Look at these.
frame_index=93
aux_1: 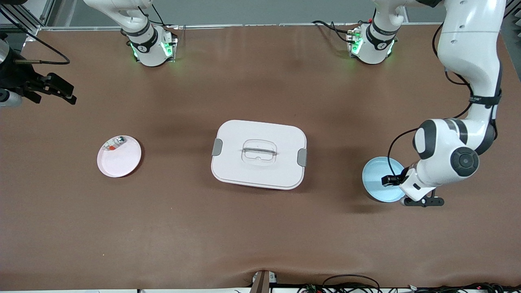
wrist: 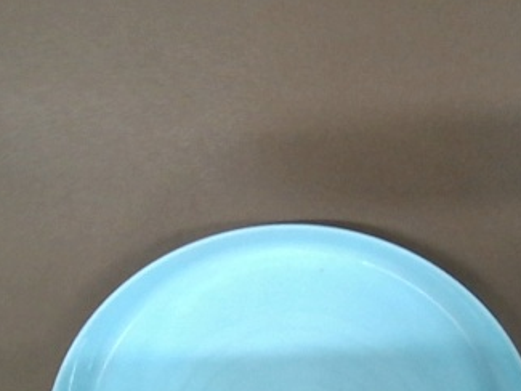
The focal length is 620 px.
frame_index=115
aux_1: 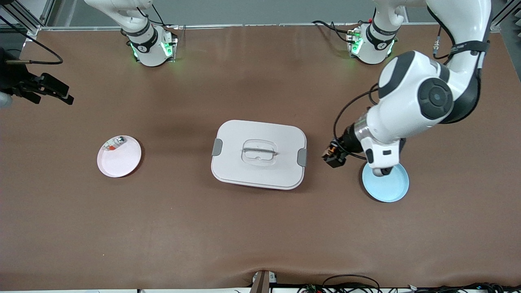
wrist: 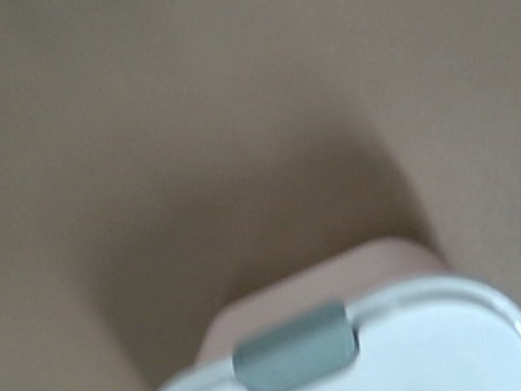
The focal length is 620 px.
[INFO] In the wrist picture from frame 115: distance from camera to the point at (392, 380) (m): 0.318
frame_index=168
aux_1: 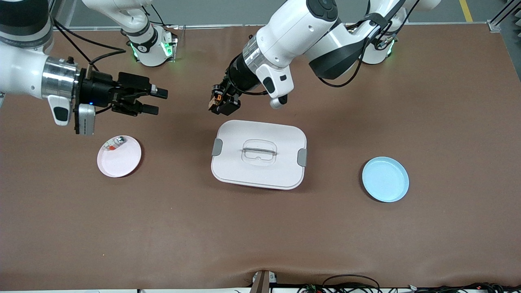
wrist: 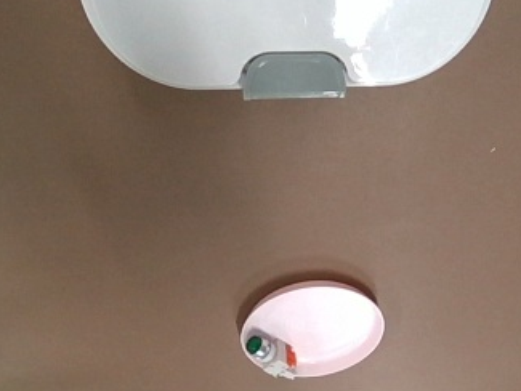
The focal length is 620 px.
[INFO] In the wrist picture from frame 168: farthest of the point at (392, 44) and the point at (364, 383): point at (364, 383)
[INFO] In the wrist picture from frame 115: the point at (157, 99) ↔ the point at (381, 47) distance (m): 0.153
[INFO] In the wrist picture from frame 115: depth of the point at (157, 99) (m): 0.438
